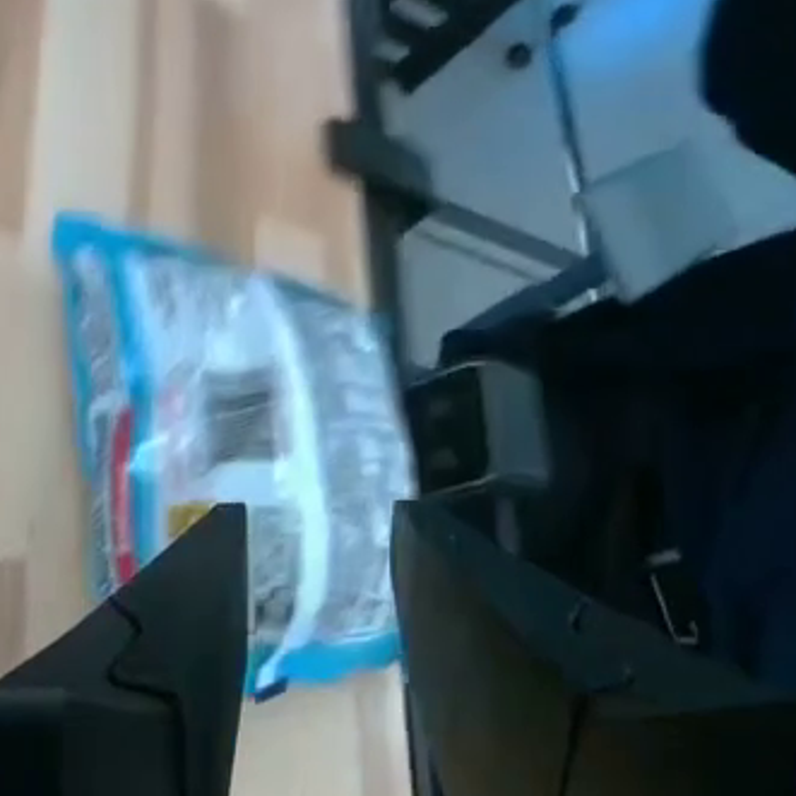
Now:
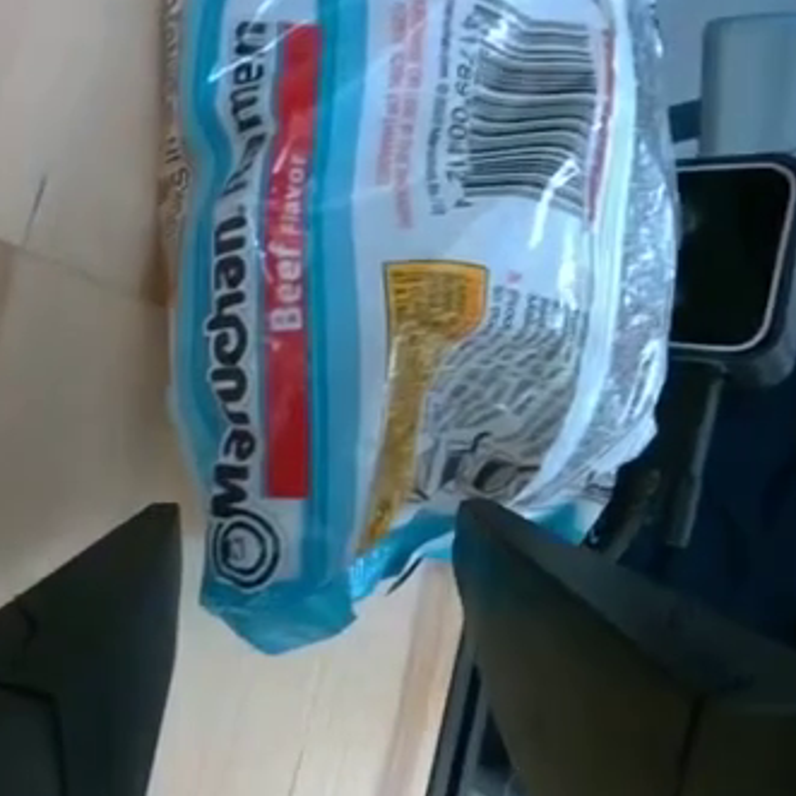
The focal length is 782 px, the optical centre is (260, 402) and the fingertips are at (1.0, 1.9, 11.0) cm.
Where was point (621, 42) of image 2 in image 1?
[291, 365]
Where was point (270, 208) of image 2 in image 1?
[113, 498]
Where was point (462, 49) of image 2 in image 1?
[200, 399]
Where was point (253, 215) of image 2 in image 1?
[107, 503]
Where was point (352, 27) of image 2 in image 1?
[145, 405]
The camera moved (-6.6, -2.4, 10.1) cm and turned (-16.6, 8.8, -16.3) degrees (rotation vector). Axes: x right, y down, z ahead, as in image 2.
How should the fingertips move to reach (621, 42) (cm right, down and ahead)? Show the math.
In image 1: (291, 365)
Lens distortion: small
Without the rotation = (291, 365) rotated by (16.6, -8.8, 16.3) degrees = (213, 123)
Parallax in x = 213 - 621 = -408 px
Pixels from centre = 213 - 260 = -47 px
Depth = (focal length · move right - pixels from centre · move ahead) / parallax = (782 · (-6.6) - (-47) · 10.1) / (-408) = (-5161.2 - (-474.7)) / (-408) = -4686.5 / (-408) = 11.5 cm
Right of the camera = (x - centre x) · depth / focal length = (621 - 260) · 11.5 / 782 = 5.3 cm
Down from the camera = (y - centre y) · depth / focal length = (42 - 402) · 11.5 / 782 = -5.3 cm
From the fingertips = (right, down, depth) - fingertips = (5.3, -5.3, 11.5) - (1.0, 1.9, 11.0) = (4.3, -7.2, 0.5) cm
Between the fingers? no
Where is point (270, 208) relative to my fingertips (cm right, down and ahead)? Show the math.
In image 1: (113, 498)
Lens distortion: small
Without the rotation = (113, 498) rotated by (16.6, -8.8, 16.3) degrees = (-8, 205)
Parallax in x = -8 - 270 = -278 px
Pixels from centre = -8 - 260 = -268 px
Depth = (focal length · move right - pixels from centre · move ahead) / parallax = (782 · (-6.6) - (-268) · 10.1) / (-278) = (-5161.2 - (-2706.8)) / (-278) = -2454.4 / (-278) = 8.8 cm
Right of the camera = (x - centre x) · depth / focal length = (270 - 260) · 8.8 / 782 = 0.1 cm
Down from the camera = (y - centre y) · depth / focal length = (208 - 402) · 8.8 / 782 = -2.2 cm
From the fingertips = (right, down, depth) - fingertips = (0.1, -2.2, 8.8) - (1.0, 1.9, 11.0) = (-0.9, -4.1, -2.2) cm
Between the fingers? no
